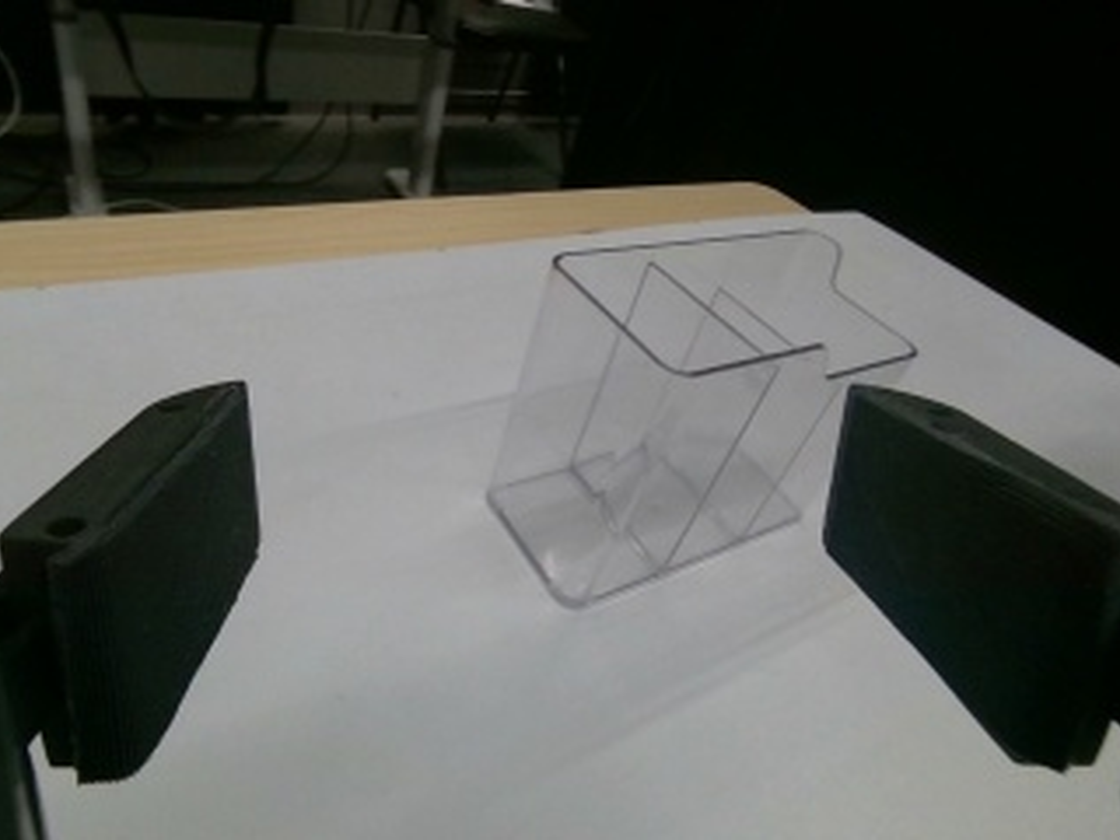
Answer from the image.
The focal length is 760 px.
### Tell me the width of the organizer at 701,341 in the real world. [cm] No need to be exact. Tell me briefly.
Approximately 14 cm.

